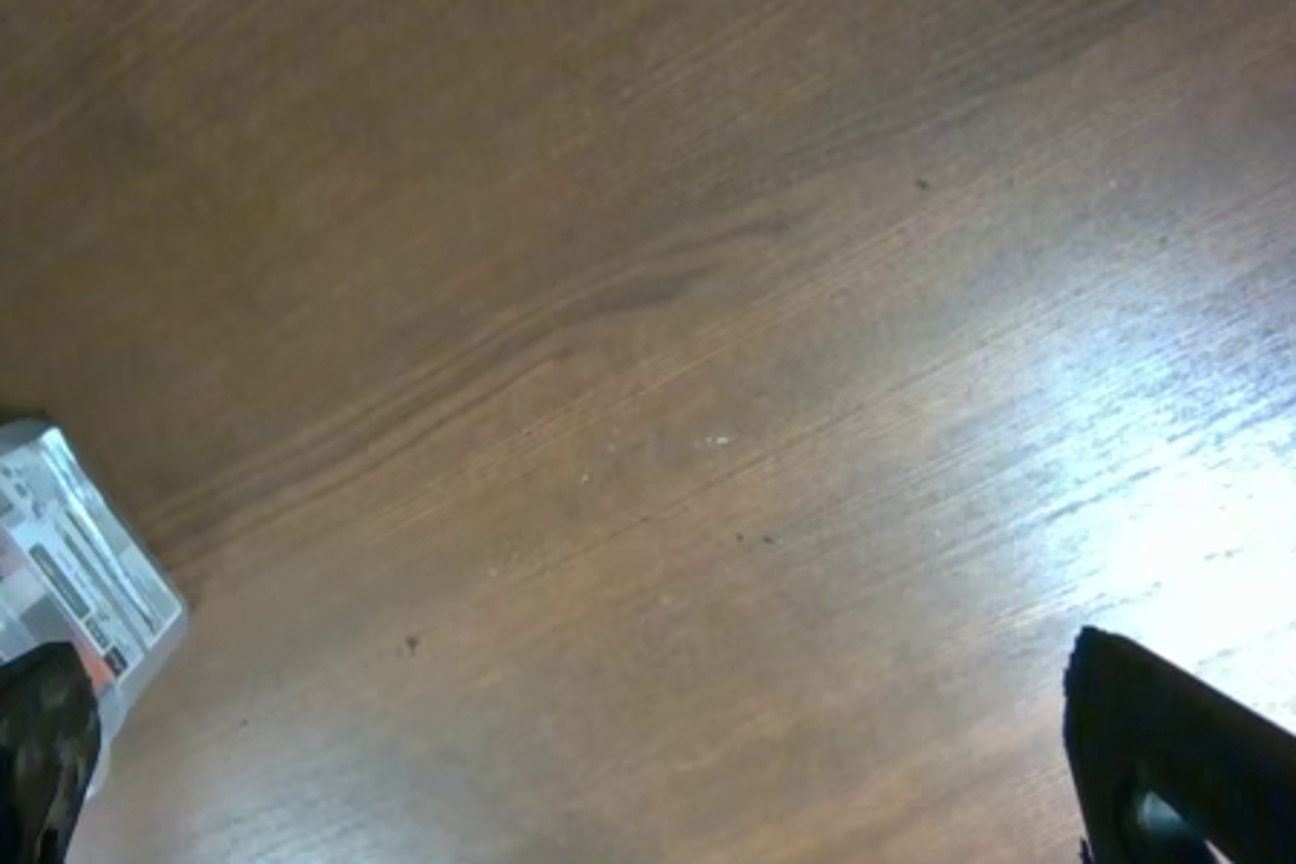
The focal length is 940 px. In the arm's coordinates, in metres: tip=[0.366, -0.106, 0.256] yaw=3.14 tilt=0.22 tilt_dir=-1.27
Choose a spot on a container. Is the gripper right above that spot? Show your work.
Container: pixel (44, 568)
Where the gripper would land: (597, 297)
Gap right in the picture ≈ -0.196 m
Gap up in the picture ≈ -0.093 m
Picture right, in the arm's axes = (cos(yaw), sin(yaw)) = (cos(3.14), sin(3.14)) = (-1.000, 0.002)
Picture up, in the arm's axes = (-sin(yaw), cos(yaw)) = (-0.002, -1.000)
Move = gap right × picture right + gap up × picture up = -0.196 × (-1.000, 0.002) + (-0.093) × (-0.002, -1.000) = (0.196, 0.093) m
Target = tip + move = (0.366, -0.106) + (0.196, 0.093) = (0.562, -0.013) m
Length of the move = √(0.196² + 0.093²) = 0.217 m
Lined up (within 0.02 m)? 0.217 ≥ 0.02, so no
